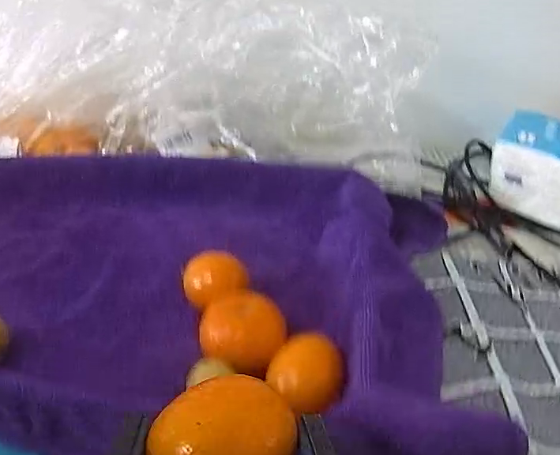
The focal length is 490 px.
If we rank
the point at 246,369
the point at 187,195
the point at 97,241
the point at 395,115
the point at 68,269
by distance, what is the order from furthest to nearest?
the point at 395,115 > the point at 187,195 > the point at 97,241 > the point at 68,269 > the point at 246,369

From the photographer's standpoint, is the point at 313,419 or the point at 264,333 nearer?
the point at 313,419

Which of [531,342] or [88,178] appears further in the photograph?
[88,178]

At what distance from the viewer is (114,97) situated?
416 millimetres

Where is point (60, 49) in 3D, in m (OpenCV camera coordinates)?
(-0.196, -0.173, 0.399)

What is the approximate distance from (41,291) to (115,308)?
5.1cm

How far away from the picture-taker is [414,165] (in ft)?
1.32

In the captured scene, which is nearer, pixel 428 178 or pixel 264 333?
pixel 264 333

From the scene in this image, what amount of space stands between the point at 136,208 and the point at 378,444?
24.3 centimetres

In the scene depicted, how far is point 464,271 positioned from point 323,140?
6.95 inches

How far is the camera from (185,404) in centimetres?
10.3

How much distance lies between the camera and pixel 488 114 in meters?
0.49

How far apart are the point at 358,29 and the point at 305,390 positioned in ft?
0.89

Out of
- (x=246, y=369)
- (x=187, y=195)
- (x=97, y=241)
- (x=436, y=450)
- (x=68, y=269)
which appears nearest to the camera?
(x=436, y=450)

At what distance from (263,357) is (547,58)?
18.32 inches

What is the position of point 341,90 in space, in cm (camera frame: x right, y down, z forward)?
(5.3, -11.6, 39.8)

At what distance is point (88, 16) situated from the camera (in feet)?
1.26

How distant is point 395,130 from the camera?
0.41 metres

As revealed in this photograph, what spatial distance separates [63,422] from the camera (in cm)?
16.1

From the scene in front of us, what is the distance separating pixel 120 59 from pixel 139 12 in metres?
0.05

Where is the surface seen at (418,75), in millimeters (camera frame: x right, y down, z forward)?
(120, -133, 396)

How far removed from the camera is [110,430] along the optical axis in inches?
6.29

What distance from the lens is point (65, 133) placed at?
393mm
